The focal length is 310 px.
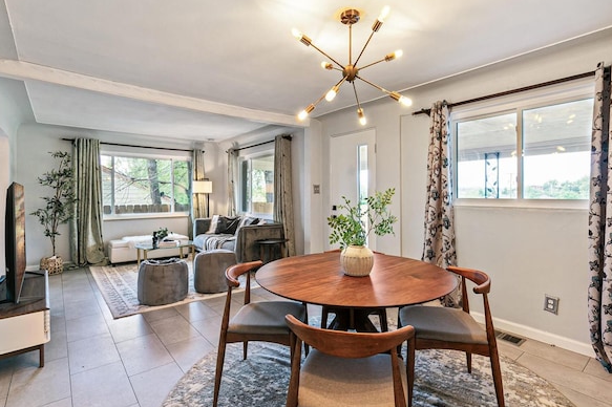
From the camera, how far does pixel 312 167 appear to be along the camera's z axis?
477 cm

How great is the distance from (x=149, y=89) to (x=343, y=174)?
2593 millimetres

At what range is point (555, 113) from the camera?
2592 mm

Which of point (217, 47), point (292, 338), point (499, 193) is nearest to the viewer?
point (292, 338)

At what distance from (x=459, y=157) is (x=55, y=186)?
6.28 meters

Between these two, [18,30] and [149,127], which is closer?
[18,30]

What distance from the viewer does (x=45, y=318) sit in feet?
7.45

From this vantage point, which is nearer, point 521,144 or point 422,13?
point 422,13

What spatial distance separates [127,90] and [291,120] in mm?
2114

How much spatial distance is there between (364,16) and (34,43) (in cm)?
245

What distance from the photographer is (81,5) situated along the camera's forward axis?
75.6 inches

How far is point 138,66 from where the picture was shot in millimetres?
2799

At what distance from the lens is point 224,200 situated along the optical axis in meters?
7.43

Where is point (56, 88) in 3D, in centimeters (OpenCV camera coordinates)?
(-277, -128, 352)

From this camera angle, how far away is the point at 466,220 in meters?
3.12

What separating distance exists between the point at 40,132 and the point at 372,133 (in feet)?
18.1

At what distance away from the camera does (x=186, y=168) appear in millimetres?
7039

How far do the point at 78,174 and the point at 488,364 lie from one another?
21.2 feet

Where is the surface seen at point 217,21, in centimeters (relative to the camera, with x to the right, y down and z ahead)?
(-58, -120, 207)

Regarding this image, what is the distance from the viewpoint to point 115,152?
615 centimetres

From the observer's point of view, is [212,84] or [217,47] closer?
[217,47]

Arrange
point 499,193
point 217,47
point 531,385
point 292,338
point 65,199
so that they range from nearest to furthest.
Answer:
point 292,338 < point 531,385 < point 217,47 < point 499,193 < point 65,199

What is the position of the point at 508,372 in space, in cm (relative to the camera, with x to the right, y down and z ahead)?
(140, 117, 215)
